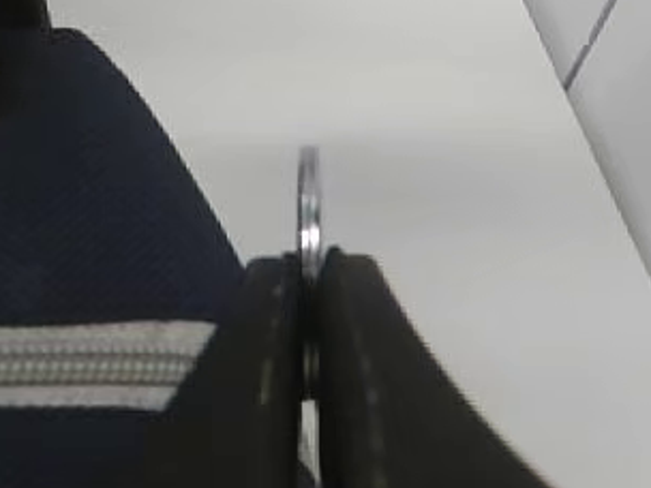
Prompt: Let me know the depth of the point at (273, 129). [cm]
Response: 45.2 cm

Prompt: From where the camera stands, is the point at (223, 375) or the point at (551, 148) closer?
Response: The point at (223, 375)

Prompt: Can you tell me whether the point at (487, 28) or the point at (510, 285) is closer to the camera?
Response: The point at (510, 285)

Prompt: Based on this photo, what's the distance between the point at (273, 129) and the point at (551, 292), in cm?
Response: 13.4 cm

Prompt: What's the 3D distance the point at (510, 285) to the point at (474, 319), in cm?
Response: 2.5 cm

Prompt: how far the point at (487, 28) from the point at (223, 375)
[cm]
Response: 45.3 cm

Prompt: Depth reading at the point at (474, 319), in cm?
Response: 41.1 cm

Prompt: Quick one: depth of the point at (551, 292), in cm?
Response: 42.5 cm

